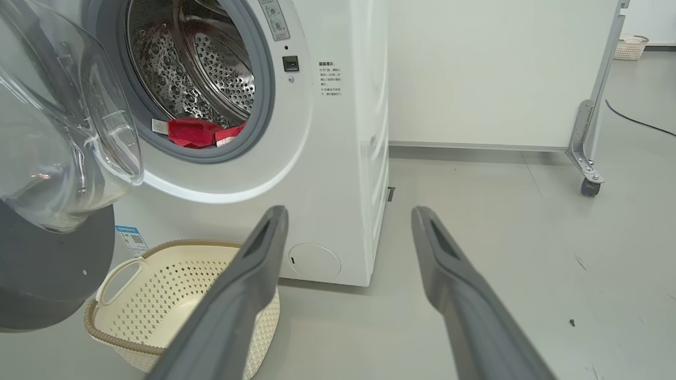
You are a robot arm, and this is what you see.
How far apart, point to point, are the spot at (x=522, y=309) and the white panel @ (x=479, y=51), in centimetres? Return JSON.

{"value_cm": 75.2}

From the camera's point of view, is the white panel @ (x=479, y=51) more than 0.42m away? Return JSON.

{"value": true}

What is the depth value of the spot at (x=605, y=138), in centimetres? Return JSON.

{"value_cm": 119.8}

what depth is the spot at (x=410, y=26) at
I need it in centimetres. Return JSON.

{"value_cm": 97.7}

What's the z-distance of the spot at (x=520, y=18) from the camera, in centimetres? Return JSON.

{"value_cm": 91.7}

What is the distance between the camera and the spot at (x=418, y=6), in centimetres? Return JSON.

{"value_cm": 95.2}

